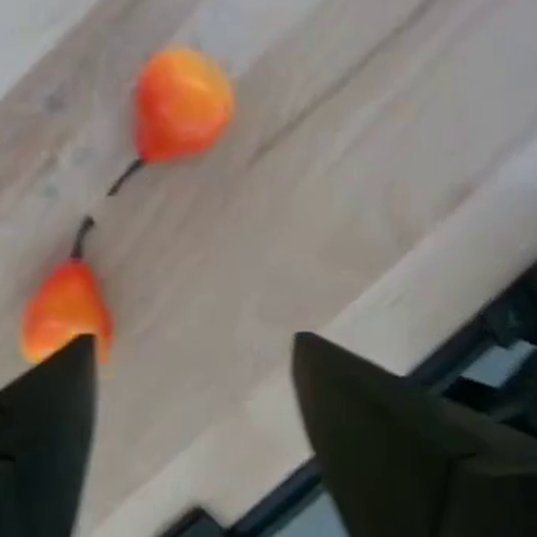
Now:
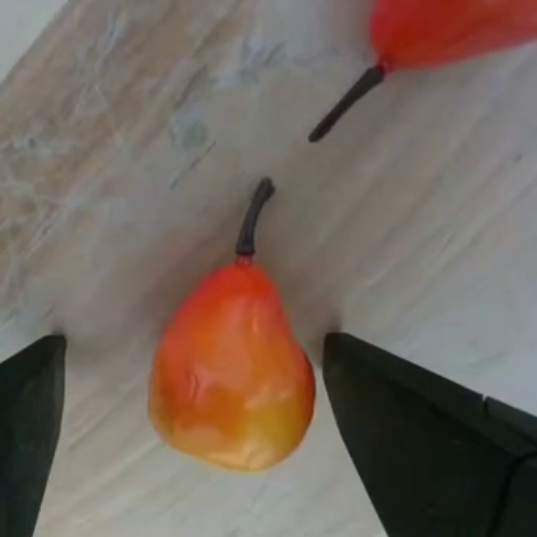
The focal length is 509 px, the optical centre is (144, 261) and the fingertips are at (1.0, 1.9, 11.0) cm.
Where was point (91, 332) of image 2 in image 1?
out of view
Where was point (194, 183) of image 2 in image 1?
[50, 217]
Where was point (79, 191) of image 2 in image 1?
out of view
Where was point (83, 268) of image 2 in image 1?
out of view
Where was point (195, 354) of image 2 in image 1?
[47, 312]
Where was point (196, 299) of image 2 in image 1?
[47, 278]
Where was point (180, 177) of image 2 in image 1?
[43, 213]
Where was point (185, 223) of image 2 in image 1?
[45, 239]
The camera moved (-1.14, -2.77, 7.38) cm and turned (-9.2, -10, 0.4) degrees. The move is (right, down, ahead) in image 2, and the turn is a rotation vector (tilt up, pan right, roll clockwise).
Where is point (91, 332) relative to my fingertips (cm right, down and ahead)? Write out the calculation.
Match in image 1: out of view, so can't triangulate
Estimated depth ≈ 10.7 cm
Right of the camera = (x - centre x) × depth / focal length = (91 - 144) × 10.7 / 509 = -1.1 cm
Down from the camera = (y - centre y) × depth / focal length = (332 - 261) × 10.7 / 509 = 1.5 cm
Offset = (right, down, depth) - fingertips = (-1.1, 1.5, 10.7) - (1.0, 1.9, 11.0) = (-2.1, -0.4, -0.3) cm
Between the fingers? maybe
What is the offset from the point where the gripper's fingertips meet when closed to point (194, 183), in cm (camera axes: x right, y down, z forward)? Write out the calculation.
Match in image 1: (50, 217)
Lens distortion: small
Without the rotation = (50, 217) rotated by (9.2, 10, -0.4) degrees = (138, 134)
Shift in x = 138 - 194 = -56 px
Pixels from centre = 138 - 144 = -6 px
Depth = (focal length × move right - pixels from centre × move ahead) / shift = (509 × (-1.14) - (-6) × 7.38) / (-56) = (-580.26 - (-44.28)) / (-56) = -535.98 / (-56) = 9.6 cm
Right of the camera = (x - centre x) × depth / focal length = (194 - 144) × 9.6 / 509 = 0.9 cm
Down from the camera = (y - centre y) × depth / focal length = (183 - 261) × 9.6 / 509 = -1.5 cm
Offset = (right, down, depth) - fingertips = (0.9, -1.5, 9.6) - (1.0, 1.9, 11.0) = (-0.1, -3.4, -1.4) cm
Between the fingers? no
